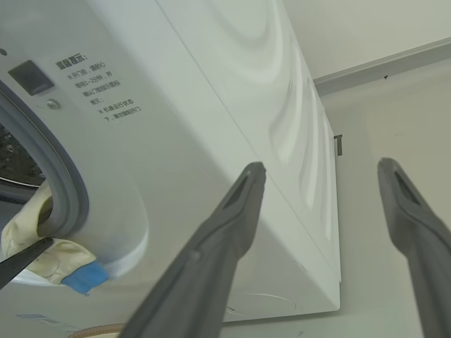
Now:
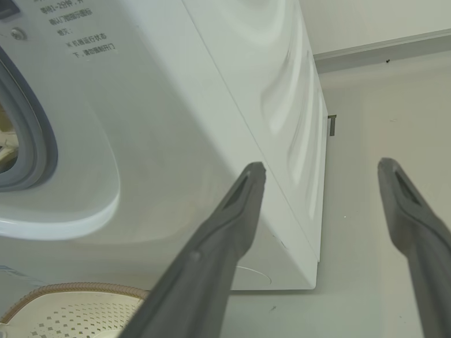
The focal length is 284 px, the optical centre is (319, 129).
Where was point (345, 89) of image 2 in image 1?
[348, 108]
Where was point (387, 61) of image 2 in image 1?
[385, 77]
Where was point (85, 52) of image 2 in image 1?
[115, 116]
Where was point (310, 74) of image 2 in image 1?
[312, 97]
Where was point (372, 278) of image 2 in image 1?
[395, 293]
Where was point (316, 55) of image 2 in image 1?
[316, 80]
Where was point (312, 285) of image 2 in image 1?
[336, 306]
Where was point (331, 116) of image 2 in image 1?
[337, 136]
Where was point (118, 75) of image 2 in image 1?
[143, 131]
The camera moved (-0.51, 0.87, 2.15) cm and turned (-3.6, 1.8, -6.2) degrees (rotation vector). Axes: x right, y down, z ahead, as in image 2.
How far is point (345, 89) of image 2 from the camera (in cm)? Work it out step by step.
Same point in image 1: (348, 108)
Lens distortion: small
With the camera's turn undone = (348, 108) rotated by (3.6, -1.8, 6.2) degrees = (342, 93)
Shift in y = 93 - 89 = 4 px, too small to triangulate
Depth ~ 78.1 cm
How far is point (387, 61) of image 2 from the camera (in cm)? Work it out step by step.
Same point in image 1: (385, 77)
Lens distortion: small
With the camera's turn undone = (385, 77) rotated by (3.6, -1.8, 6.2) degrees = (383, 66)
Shift in y = 66 - 61 = 5 px, too small to triangulate
Depth ~ 82.9 cm
